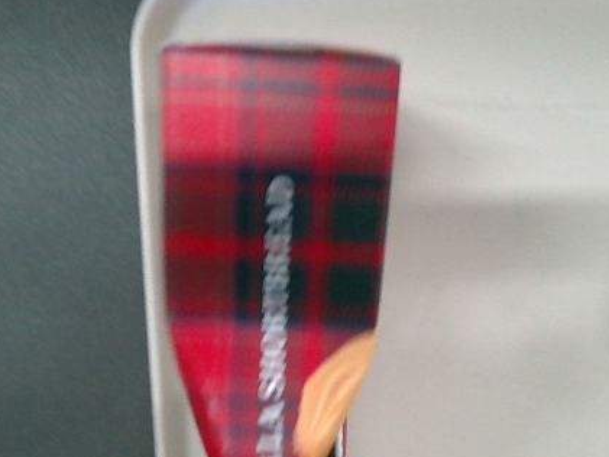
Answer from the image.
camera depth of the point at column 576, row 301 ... 8.7 in.
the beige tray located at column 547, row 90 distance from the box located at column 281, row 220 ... 6.3 in.
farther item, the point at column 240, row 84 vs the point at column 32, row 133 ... The point at column 32, row 133.
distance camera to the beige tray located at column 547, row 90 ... 8.2 in.
